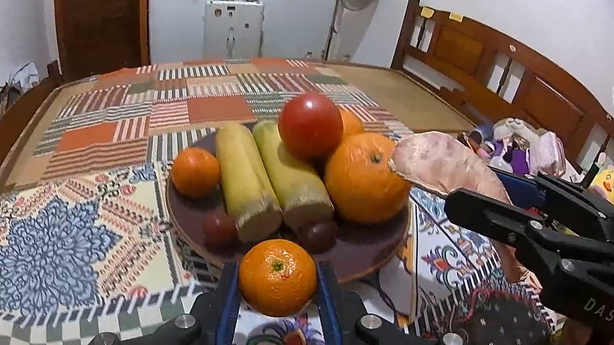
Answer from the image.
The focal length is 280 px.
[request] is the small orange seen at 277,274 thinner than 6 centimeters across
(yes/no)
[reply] yes
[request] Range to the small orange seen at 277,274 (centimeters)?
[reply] 10.3 centimeters
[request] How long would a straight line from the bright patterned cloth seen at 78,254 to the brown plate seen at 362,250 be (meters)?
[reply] 0.212 meters
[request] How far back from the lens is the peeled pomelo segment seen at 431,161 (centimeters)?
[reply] 12.7 centimeters
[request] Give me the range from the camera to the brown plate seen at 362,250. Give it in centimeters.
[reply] 18.3 centimeters
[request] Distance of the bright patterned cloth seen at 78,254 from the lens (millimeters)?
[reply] 167 millimeters
